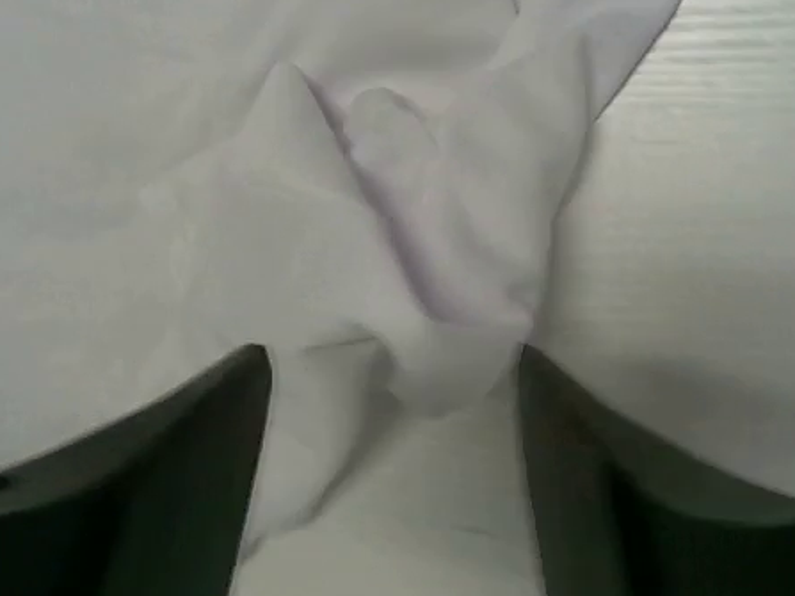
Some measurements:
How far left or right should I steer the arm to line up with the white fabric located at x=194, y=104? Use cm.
My estimate is 7.6 cm left.
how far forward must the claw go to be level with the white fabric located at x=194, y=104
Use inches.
4.9 in or so.
